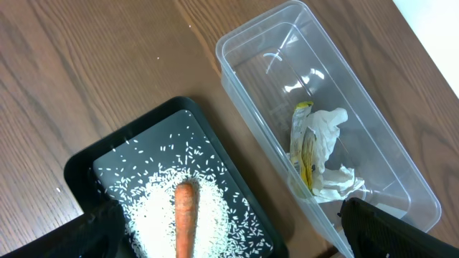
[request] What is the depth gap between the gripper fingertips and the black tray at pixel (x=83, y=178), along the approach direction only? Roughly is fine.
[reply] 18 centimetres
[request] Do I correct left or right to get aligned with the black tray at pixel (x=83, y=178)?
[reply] left
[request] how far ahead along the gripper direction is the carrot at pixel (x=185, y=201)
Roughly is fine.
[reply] 17 centimetres
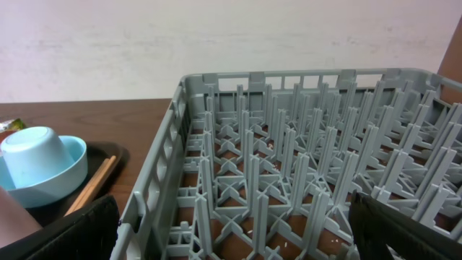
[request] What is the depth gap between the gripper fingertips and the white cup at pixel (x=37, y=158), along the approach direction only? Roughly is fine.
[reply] 17 centimetres
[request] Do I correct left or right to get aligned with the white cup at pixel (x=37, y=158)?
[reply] left
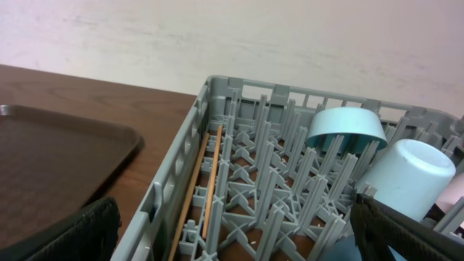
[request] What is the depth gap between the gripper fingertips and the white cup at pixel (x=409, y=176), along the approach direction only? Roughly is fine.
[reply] 13 centimetres
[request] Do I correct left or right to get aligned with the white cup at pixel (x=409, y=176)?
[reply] right
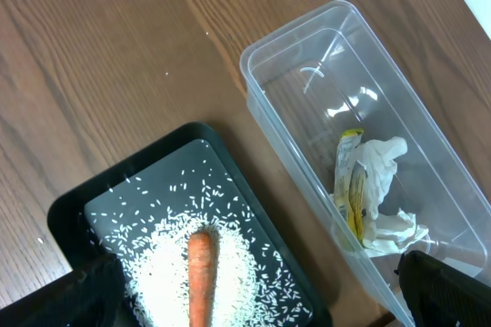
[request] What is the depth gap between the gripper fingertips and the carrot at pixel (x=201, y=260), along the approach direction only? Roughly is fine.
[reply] 16 centimetres
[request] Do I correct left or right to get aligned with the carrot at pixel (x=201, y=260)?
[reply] left
